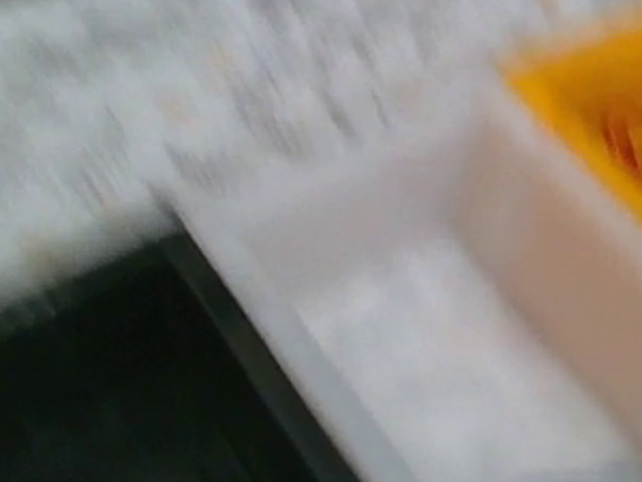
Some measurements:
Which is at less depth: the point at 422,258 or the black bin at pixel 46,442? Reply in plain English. Looks like the black bin at pixel 46,442.
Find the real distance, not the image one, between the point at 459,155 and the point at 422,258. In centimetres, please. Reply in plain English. roughly 5.3 centimetres
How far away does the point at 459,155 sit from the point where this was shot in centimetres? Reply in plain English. Maybe 30.4 centimetres.
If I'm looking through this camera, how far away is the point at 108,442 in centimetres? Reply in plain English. 29.1 centimetres, roughly.
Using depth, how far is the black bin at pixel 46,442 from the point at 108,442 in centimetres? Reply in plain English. Roughly 1.9 centimetres in a straight line.
